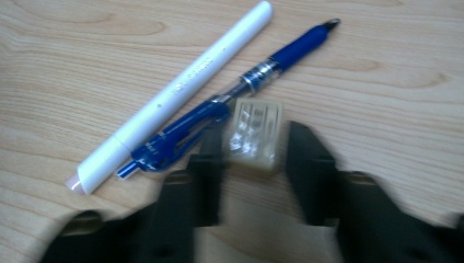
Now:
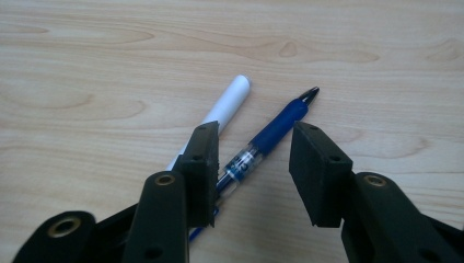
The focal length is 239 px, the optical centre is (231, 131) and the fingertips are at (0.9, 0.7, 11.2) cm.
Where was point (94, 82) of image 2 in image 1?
[116, 4]
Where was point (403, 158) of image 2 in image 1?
[419, 88]
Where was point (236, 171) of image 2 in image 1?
[253, 78]
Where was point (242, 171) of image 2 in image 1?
[259, 79]
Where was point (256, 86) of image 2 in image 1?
[276, 18]
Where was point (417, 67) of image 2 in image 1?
[441, 13]
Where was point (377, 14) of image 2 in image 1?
out of view
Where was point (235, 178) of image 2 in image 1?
[251, 84]
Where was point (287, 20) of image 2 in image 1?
out of view
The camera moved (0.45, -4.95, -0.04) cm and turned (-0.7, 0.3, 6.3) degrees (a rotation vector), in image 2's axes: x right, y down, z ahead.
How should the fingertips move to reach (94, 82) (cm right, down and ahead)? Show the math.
Same point in image 1: (116, 4)
Lens distortion: small
Corrected for the turn = (116, 4) rotated by (0.7, -0.3, -6.3) degrees = (100, 14)
Disparity in y = 14 − 82 = -68 px
Pixels from centre = 14 − 131 = -117 px
Depth = (focal length × move down − pixels from centre × move ahead) ÷ disparity = (239 × (-4.95) − (-117) × (-0.04)) ÷ (-68) = (-1183.05 − 4.68) ÷ (-68) = -1187.73 ÷ (-68) = 17.5 cm
Right of the camera = (x − centre x) × depth ÷ focal length = (94 − 231) × 17.5 ÷ 239 = -10.0 cm
Down from the camera = (y − centre y) × depth ÷ focal length = (82 − 131) × 17.5 ÷ 239 = -3.6 cm
Offset = (right, down, depth) − fingertips = (-10.0, -3.6, 17.5) − (0.9, 0.7, 11.2) = (-10.9, -4.3, 6.3) cm
Between the fingers? no
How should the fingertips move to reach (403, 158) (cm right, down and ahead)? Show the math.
Same point in image 1: (419, 88)
Lens distortion: small
Corrected for the turn = (419, 88) rotated by (0.7, -0.3, -6.3) degrees = (412, 65)
Disparity in y = 65 − 158 = -93 px
Pixels from centre = 65 − 131 = -66 px
Depth = (focal length × move down − pixels from centre × move ahead) ÷ disparity = (239 × (-4.95) − (-66) × (-0.04)) ÷ (-93) = (-1183.05 − 2.64) ÷ (-93) = -1185.69 ÷ (-93) = 12.7 cm
Right of the camera = (x − centre x) × depth ÷ focal length = (403 − 231) × 12.7 ÷ 239 = 9.1 cm
Down from the camera = (y − centre y) × depth ÷ focal length = (158 − 131) × 12.7 ÷ 239 = 1.4 cm
Offset = (right, down, depth) − fingertips = (9.1, 1.4, 12.7) − (0.9, 0.7, 11.2) = (8.2, 0.7, 1.5) cm
Between the fingers? no
